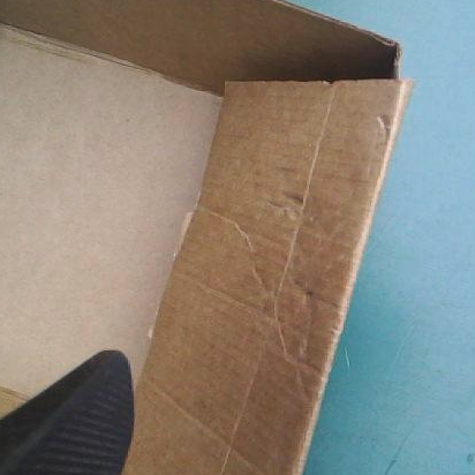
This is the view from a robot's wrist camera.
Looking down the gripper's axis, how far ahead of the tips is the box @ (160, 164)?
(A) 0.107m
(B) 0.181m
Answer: (B) 0.181m
